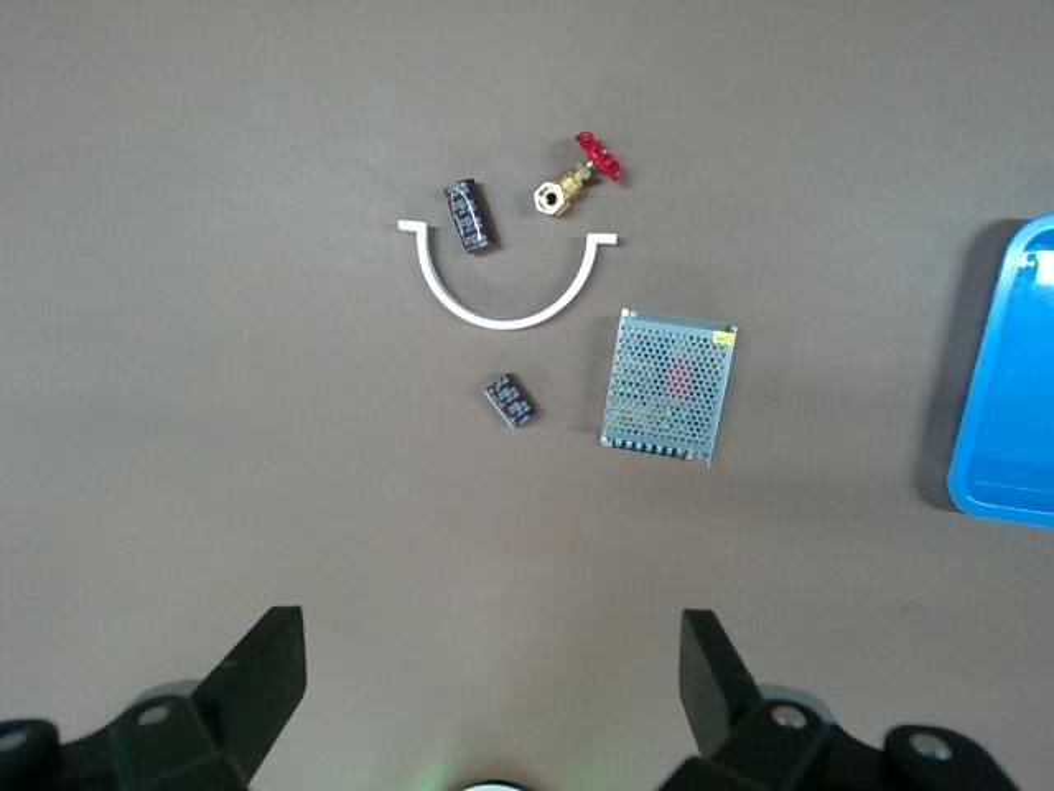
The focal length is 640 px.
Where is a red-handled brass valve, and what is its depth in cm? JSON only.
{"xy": [554, 196], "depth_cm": 57.0}
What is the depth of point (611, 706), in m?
0.67
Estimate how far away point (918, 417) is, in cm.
58.5
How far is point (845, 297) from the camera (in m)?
0.57
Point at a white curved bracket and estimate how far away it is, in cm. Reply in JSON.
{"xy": [412, 226], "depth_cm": 57.6}
